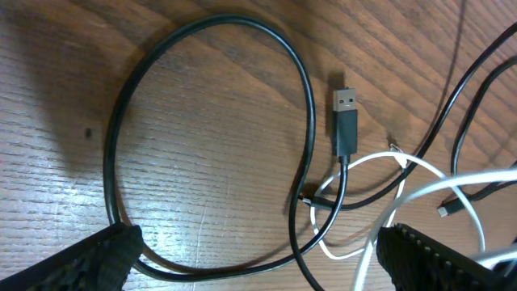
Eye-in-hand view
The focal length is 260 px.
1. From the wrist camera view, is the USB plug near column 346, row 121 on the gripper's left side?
No.
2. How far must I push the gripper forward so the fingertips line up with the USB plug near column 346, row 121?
8.3 cm.
